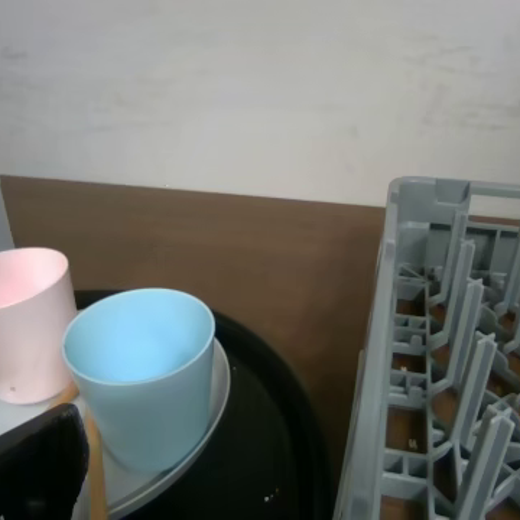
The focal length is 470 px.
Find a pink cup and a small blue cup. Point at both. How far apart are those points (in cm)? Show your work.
Pink cup: at (16, 348), depth ≈ 27.7 cm
Small blue cup: at (139, 340), depth ≈ 27.8 cm
Difference across the image ≈ 7.3 cm
Depth difference = 27.8 - 27.7 = 0.1 cm
Total distance = √(difference across the image² + depth difference²) = √(7.3² + 0.1²) = 7.3 cm
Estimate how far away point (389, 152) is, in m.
0.589
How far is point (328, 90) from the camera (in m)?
0.567
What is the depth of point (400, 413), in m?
0.307
